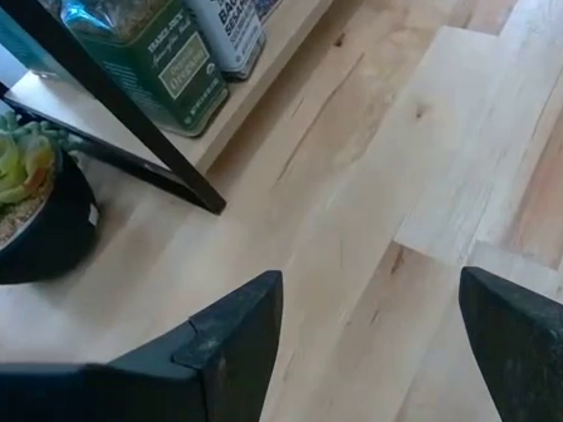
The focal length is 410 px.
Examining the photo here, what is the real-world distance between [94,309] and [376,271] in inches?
7.22

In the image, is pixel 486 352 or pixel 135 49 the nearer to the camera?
pixel 486 352

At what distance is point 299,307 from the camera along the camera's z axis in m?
0.23

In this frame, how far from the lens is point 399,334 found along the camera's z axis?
210 mm

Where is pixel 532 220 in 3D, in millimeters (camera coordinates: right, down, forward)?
(142, 5, 215)

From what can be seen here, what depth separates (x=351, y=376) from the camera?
0.684 ft

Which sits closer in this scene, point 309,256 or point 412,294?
point 412,294

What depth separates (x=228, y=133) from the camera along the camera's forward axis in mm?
264

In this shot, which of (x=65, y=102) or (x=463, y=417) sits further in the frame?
(x=65, y=102)

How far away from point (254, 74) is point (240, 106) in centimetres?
2.5

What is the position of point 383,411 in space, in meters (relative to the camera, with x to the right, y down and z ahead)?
(0.051, 0.100, 0.196)

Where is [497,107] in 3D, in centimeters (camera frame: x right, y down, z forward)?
(14.3, -6.9, 25.6)

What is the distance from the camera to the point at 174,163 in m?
0.23

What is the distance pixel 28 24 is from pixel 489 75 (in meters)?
0.26

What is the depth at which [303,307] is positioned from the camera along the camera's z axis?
234 millimetres

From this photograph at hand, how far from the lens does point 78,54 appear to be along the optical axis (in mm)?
169

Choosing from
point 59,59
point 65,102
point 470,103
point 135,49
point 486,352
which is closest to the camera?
point 486,352

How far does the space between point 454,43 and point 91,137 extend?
10.49 inches

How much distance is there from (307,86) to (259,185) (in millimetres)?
92

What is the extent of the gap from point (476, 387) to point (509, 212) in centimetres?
9.9

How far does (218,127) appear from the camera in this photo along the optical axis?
0.26m

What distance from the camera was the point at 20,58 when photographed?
317mm

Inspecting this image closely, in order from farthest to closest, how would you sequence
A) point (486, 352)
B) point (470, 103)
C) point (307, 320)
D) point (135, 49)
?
point (470, 103), point (307, 320), point (135, 49), point (486, 352)
